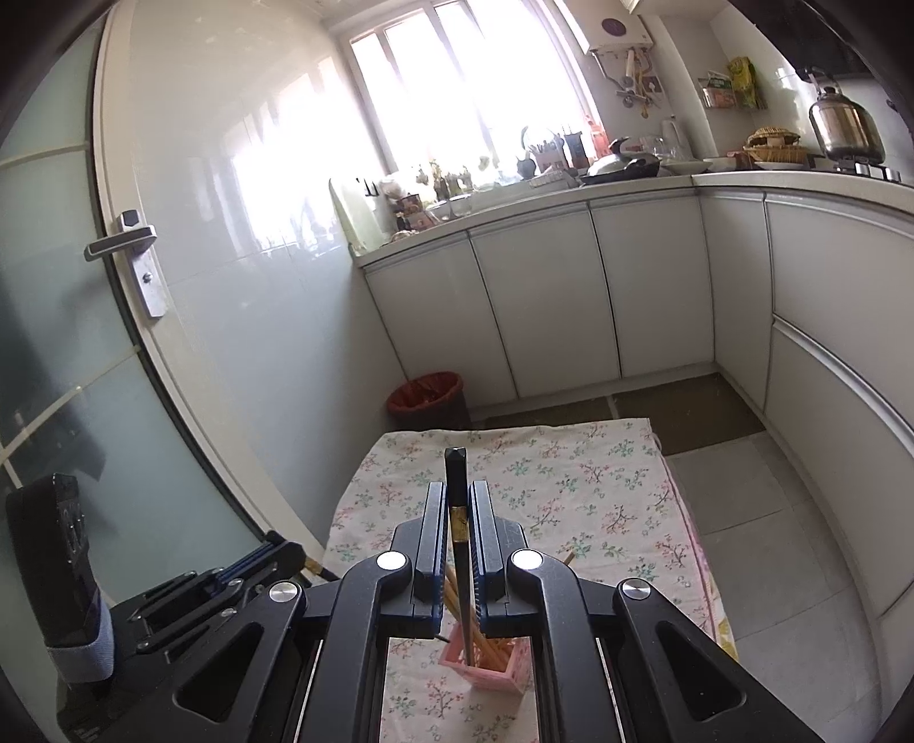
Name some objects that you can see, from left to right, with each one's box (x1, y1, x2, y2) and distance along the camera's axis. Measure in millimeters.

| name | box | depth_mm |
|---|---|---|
| red trash can | [387, 372, 470, 431] | 1241 |
| pink plastic basket | [438, 624, 531, 694] | 264 |
| brown floor mat | [478, 397, 612, 429] | 1215 |
| brown floor mat | [612, 373, 764, 455] | 1010 |
| white plate | [661, 160, 710, 175] | 819 |

